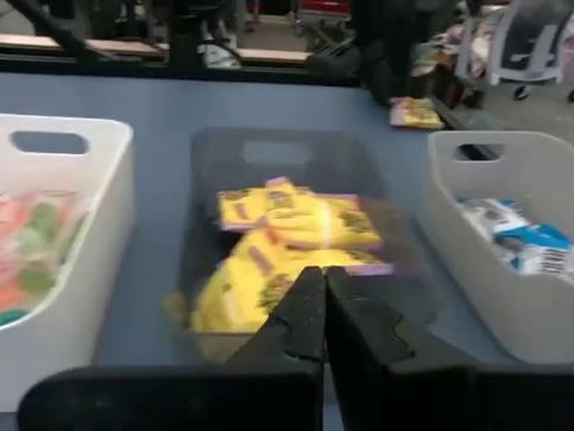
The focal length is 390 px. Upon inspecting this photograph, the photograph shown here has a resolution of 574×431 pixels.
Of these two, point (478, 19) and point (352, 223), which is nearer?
point (352, 223)

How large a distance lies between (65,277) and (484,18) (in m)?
2.241

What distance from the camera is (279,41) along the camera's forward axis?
10.402 feet

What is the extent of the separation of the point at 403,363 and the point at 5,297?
25.4 centimetres

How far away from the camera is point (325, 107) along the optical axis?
559 mm

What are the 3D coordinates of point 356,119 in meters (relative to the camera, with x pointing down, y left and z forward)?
(-0.132, -0.096, 0.537)

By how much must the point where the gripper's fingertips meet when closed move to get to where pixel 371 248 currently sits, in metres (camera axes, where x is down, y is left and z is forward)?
(0.002, -0.045, 0.149)

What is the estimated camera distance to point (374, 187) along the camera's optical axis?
0.945 feet

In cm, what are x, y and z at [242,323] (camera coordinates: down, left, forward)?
(6.0, 2.5, 21.6)

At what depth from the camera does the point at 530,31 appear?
5.968ft

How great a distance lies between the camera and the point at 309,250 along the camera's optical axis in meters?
0.258

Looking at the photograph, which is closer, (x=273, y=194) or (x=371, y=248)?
(x=371, y=248)

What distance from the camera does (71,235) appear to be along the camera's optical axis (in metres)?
0.256

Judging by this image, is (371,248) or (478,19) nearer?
(371,248)

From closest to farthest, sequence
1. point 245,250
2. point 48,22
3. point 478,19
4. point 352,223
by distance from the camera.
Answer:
point 245,250
point 352,223
point 48,22
point 478,19

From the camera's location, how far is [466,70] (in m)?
2.020

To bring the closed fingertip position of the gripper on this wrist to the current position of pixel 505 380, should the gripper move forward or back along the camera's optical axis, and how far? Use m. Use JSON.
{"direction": "back", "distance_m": 0.073}

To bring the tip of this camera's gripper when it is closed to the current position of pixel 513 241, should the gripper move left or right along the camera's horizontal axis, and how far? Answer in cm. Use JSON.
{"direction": "right", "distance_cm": 17.2}

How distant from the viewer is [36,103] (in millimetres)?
477

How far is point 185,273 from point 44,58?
1.481 feet

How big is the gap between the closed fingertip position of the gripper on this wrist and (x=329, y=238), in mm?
153

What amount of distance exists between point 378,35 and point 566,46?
2062mm

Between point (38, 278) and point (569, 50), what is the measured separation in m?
2.463

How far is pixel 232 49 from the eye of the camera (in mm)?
604

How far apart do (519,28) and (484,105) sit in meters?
0.970

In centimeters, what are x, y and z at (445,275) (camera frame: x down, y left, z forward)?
(5.0, -13.1, 32.2)

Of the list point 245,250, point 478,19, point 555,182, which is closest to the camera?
point 245,250
